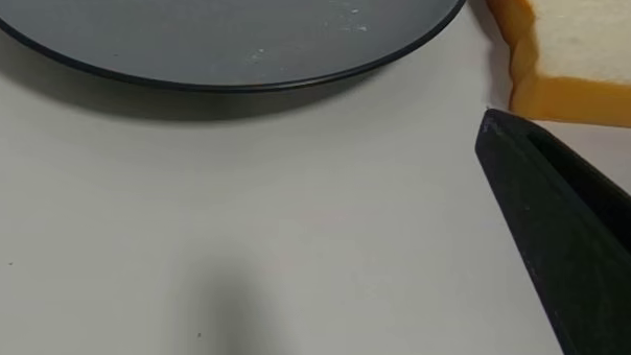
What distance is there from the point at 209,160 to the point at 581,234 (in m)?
0.156

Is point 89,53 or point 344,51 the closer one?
point 89,53

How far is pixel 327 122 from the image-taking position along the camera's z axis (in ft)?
0.848

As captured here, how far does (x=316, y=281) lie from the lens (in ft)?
0.704

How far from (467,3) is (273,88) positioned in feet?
0.417

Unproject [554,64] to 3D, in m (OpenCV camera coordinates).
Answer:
(0.084, -0.041, 0.262)

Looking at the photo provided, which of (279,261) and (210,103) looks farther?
(210,103)

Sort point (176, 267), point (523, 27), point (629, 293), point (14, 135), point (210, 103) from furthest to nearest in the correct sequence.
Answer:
1. point (523, 27)
2. point (210, 103)
3. point (14, 135)
4. point (176, 267)
5. point (629, 293)

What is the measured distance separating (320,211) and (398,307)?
0.130 feet

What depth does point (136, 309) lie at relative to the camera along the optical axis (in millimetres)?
197

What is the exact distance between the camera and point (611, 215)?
4.08 inches

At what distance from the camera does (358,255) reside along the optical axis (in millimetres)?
223

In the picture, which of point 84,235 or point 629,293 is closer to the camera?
point 629,293

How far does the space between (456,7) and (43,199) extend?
17.2 centimetres

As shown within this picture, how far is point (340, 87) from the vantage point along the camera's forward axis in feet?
0.893

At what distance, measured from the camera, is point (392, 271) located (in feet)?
0.726

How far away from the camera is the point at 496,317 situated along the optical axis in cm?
21.8

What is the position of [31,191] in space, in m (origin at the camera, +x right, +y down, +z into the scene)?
(-0.096, 0.005, 0.216)

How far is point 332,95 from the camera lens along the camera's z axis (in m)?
0.268

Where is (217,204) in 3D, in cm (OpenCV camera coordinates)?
(-3.3, 0.9, 22.7)

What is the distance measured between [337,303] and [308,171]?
0.051 m

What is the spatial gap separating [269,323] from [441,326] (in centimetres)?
5.1

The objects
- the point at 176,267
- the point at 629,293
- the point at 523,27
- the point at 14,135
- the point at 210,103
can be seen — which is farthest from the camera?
the point at 523,27
